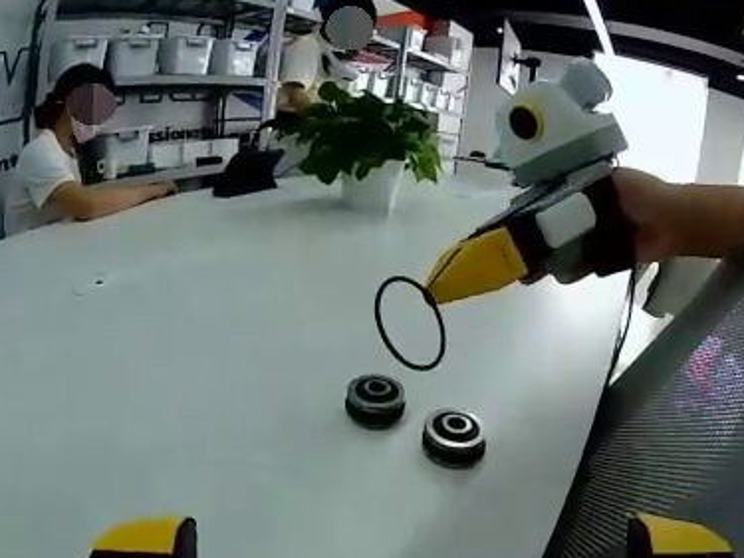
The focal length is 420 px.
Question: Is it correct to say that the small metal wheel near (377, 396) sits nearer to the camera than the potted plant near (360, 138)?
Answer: yes

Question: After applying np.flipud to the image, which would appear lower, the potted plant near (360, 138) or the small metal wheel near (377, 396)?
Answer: the potted plant

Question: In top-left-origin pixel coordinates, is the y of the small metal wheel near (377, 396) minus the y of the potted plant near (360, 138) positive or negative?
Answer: positive

